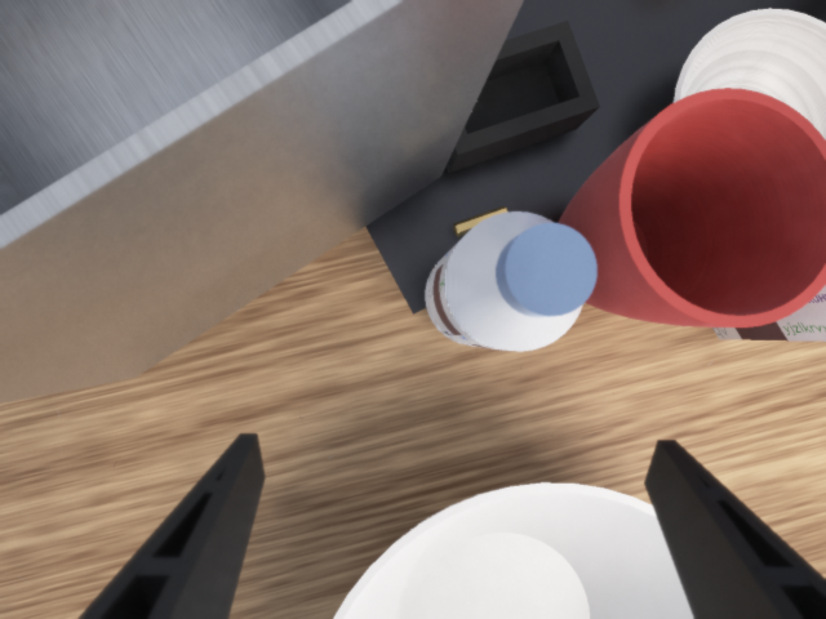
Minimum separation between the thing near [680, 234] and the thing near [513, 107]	0.03 meters
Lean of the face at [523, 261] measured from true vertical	90 degrees
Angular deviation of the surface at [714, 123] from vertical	2 degrees
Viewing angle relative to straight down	5 degrees
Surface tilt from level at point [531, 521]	56 degrees
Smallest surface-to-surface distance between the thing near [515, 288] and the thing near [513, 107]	0.04 meters
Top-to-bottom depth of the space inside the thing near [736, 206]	0.11 meters
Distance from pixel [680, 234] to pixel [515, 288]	0.15 meters
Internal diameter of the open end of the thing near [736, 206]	0.08 meters
